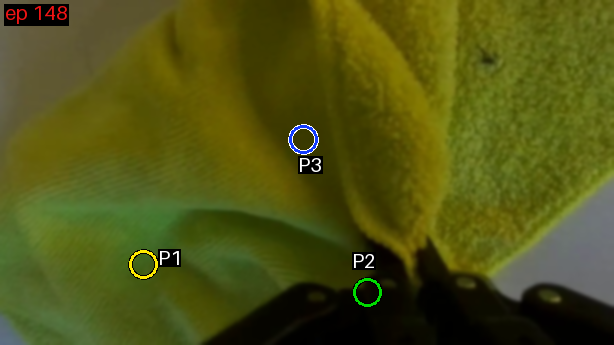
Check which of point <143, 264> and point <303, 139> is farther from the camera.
Point <143, 264>.
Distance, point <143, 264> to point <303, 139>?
3 inches.
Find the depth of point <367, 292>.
5 inches.
